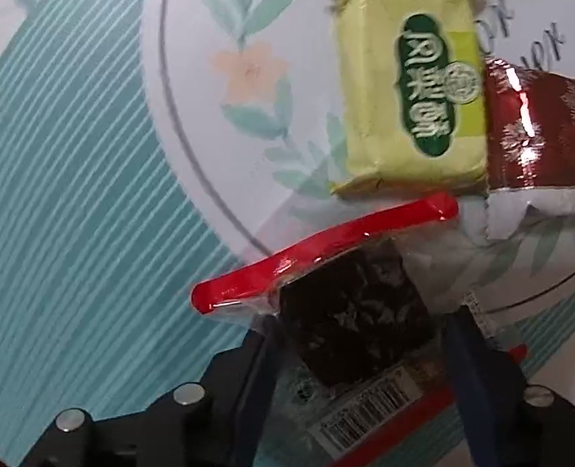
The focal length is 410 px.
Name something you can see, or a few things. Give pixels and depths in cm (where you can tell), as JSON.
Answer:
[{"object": "table", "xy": [25, 195], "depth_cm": 11.2}, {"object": "red-edged wrapper", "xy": [354, 316], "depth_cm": 10.9}, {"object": "green packet", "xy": [408, 87], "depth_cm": 9.0}, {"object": "red packet", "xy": [556, 141]}]

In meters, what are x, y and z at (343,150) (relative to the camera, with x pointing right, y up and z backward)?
(0.015, 0.022, -0.109)

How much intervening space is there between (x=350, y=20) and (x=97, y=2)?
74 millimetres

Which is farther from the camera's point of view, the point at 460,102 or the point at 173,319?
the point at 173,319

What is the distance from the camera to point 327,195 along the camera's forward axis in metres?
0.112

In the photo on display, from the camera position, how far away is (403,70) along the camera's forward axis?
89 mm

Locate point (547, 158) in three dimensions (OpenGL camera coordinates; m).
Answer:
(0.072, 0.021, -0.098)

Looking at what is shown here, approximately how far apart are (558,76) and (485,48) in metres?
0.024

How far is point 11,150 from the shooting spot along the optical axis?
10.8 centimetres

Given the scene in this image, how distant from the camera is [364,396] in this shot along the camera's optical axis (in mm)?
117

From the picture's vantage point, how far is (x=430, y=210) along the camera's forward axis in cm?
10.5

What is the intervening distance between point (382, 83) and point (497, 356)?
2.76 inches

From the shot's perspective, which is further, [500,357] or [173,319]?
[173,319]

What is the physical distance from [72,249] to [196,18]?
7.6cm

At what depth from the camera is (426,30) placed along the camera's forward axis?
87 millimetres

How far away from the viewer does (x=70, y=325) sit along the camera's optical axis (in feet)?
0.398

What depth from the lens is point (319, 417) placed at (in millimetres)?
120
